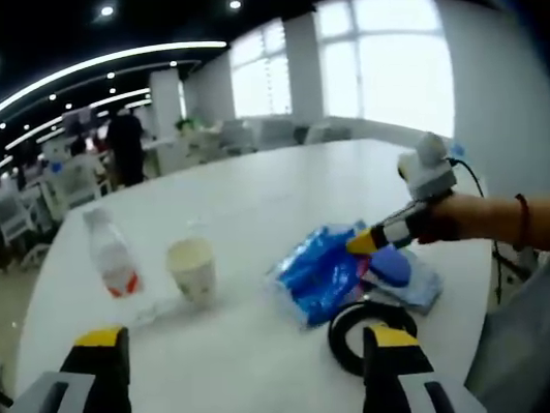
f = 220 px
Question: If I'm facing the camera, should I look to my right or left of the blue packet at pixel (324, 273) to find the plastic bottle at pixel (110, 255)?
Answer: right

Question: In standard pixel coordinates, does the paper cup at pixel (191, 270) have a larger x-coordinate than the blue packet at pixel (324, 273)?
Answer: no

